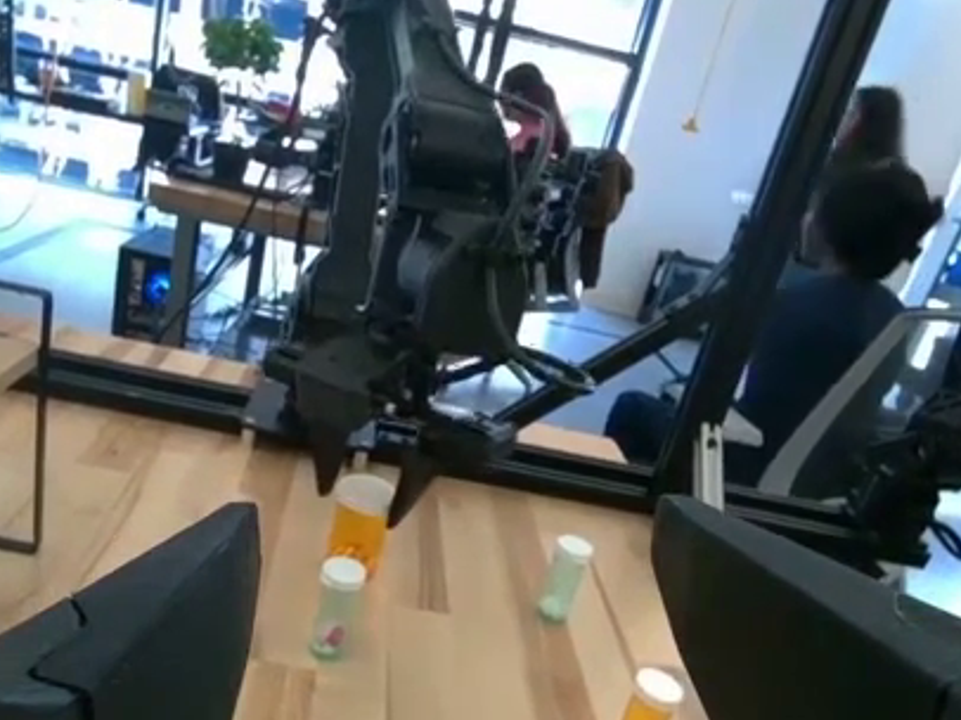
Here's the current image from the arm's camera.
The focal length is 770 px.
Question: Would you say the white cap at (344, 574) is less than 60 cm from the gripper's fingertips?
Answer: yep

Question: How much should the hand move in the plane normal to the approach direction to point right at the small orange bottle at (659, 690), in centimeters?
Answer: right by 14.0 cm and down by 23.9 cm

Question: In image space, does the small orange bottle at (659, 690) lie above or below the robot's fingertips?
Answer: below

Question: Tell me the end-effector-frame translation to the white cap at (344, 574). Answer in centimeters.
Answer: left by 3.6 cm, down by 19.7 cm and forward by 29.8 cm

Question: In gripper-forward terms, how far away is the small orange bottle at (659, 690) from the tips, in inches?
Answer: 9.7 in

